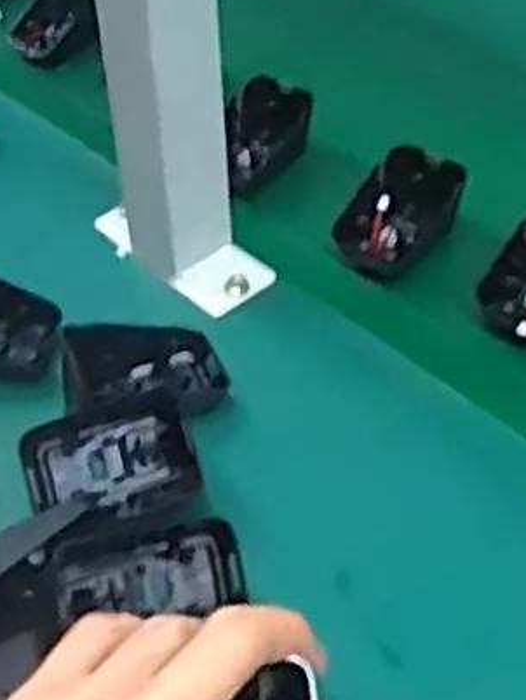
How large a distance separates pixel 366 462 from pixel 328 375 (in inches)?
1.90

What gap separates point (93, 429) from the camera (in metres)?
0.474

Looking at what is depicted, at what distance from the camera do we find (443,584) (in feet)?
1.452

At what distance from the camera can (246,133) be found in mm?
643

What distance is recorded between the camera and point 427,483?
18.39 inches

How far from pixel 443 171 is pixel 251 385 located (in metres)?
0.163

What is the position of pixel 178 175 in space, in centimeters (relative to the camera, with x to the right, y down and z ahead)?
(-4.1, -8.6, 53.4)

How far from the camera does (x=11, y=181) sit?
63.6 cm

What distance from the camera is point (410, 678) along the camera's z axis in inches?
16.63

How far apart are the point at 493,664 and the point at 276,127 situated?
32.7 cm

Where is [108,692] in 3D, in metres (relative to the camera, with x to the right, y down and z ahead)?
(-0.045, 0.097, 0.334)

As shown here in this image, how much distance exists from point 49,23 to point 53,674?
0.509 meters

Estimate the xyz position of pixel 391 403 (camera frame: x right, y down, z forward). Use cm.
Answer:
(5.5, 2.2, 49.1)

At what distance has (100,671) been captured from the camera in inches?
13.50

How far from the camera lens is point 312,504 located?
46.6 cm

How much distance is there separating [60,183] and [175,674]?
0.367m

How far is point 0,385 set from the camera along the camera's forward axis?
1.706ft
